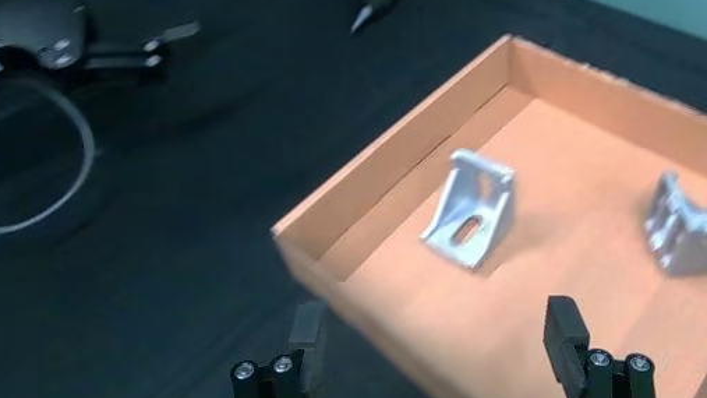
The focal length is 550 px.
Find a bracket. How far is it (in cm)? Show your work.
Pixel: (473, 219)
Edges: (455, 262), (492, 162)
Apparent span = √((492 − 455)² + (262 − 162)²) = 107 px
Actual span ≈ 5.6 cm
Distance = focal length × actual span ÷ apparent span = 550 × 5.6 ÷ 107 = 28.8 cm
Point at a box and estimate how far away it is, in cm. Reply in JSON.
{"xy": [587, 140], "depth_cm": 34.5}
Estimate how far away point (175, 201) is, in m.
0.338
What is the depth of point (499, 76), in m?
0.374
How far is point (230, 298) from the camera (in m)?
0.288
